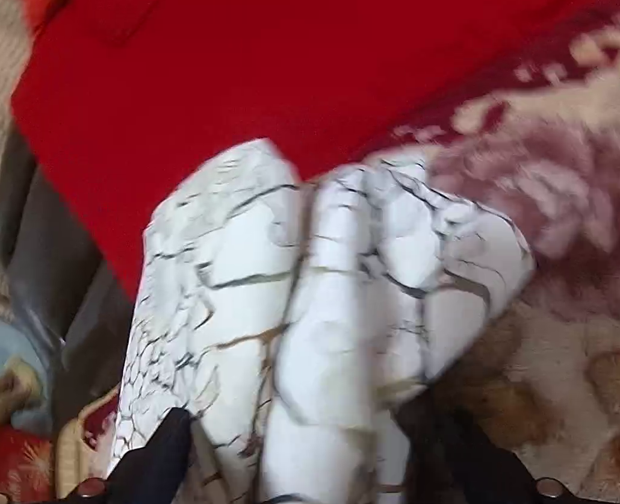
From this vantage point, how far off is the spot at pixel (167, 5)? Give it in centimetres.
33.9 cm
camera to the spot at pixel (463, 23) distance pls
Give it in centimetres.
25.2 cm
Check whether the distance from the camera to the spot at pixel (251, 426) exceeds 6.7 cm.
yes
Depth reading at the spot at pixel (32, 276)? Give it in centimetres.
63.9 cm
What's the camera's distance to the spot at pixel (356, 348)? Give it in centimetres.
9.1 cm
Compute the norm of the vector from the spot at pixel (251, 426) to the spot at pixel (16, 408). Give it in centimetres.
92.8 cm
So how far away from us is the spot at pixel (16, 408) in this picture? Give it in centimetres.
62.5 cm
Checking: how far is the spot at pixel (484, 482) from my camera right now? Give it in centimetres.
6.2 cm
